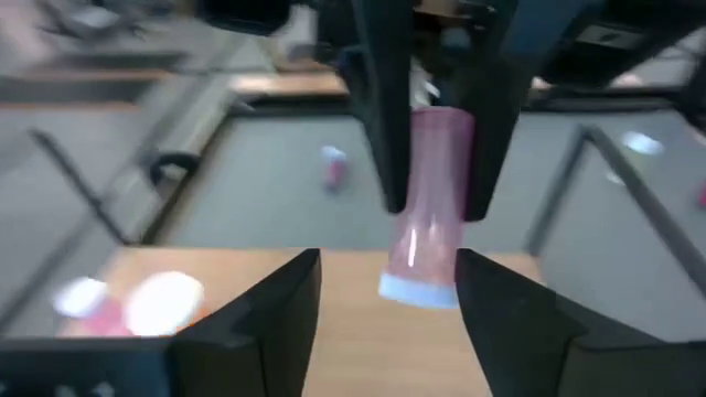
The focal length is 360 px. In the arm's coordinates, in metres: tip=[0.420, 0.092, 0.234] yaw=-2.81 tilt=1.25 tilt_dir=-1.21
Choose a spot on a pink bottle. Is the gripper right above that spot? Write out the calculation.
Pink bottle: pixel (417, 282)
Where the gripper would land: (389, 265)
Offset right in the image ≈ 0.008 m
Offset up in the image ≈ -0.006 m
Image right, in the arm's axes = (cos(yaw), sin(yaw)) = (cos(-2.81), sin(-2.81)) = (-0.946, -0.326)
Image up, in the arm's axes = (-sin(yaw), cos(yaw)) = (0.326, -0.946)
Move = offset right × image right + offset up × image up = 0.008 × (-0.946, -0.326) + (-0.006) × (0.326, -0.946) = (-0.010, 0.003) m
Target = tip + move = (0.420, 0.092) + (-0.010, 0.003) = (0.410, 0.095) m
Length of the move = √((-0.010)² + 0.003²) = 0.010 m
Lined up (within 0.02 m)? 0.010 < 0.02, so yes
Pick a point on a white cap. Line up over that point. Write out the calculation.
White cap: pixel (166, 301)
Where the gripper would land: (389, 265)
Offset right in the image ≈ -0.144 m
Offset up in the image ≈ 0.067 m (as if seen from straight overhead; perspective puts the point's pixel below the landing spot)
Image right, in the arm's axes = (cos(yaw), sin(yaw)) = (cos(-2.81), sin(-2.81)) = (-0.946, -0.326)
Image up, in the arm's axes = (-sin(yaw), cos(yaw)) = (0.326, -0.946)
Move = offset right × image right + offset up × image up = -0.144 × (-0.946, -0.326) + 0.067 × (0.326, -0.946) = (0.158, -0.016) m
Target = tip + move = (0.420, 0.092) + (0.158, -0.016) = (0.578, 0.076) m
Length of the move = √(0.158² + (-0.016)²) = 0.159 m
Lined up to begin with (within 0.02 m)? 0.159 ≥ 0.02, so no
